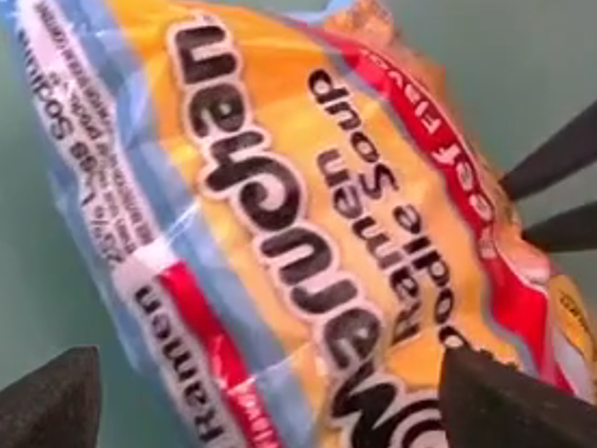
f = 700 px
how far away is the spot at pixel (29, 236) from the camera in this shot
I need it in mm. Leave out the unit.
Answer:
124
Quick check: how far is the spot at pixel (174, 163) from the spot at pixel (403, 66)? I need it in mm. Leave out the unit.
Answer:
56
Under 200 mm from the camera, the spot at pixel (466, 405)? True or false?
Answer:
True
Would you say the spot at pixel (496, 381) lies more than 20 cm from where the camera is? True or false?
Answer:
False
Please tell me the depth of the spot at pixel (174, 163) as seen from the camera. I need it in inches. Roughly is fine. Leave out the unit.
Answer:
5
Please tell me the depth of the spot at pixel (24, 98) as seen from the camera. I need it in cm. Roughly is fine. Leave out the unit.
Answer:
13
